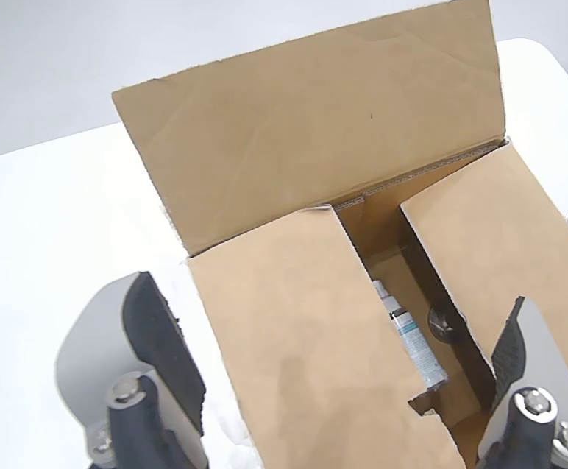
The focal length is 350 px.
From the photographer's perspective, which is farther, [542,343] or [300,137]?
[300,137]

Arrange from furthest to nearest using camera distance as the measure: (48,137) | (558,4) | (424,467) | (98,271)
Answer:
1. (558,4)
2. (48,137)
3. (98,271)
4. (424,467)

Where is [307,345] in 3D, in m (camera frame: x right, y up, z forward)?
(0.016, -0.078, 0.243)

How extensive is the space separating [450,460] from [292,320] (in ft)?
0.470

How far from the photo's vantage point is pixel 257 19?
5.431 feet

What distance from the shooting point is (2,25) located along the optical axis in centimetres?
169.2

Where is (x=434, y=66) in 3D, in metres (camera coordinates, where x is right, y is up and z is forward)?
(0.127, 0.144, 0.301)

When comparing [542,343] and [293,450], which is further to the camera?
[293,450]

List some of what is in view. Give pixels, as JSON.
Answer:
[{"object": "teal label", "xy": [407, 340]}]

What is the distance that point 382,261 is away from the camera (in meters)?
0.439

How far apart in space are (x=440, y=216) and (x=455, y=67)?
0.128 metres

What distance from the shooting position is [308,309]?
0.254 meters

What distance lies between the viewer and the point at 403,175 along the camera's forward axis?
31.1cm

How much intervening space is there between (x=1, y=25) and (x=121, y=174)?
67.84 inches

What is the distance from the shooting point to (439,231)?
31.2 cm

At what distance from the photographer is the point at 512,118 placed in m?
0.537

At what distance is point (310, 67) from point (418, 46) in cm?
9.5

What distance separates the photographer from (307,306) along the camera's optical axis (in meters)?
0.255
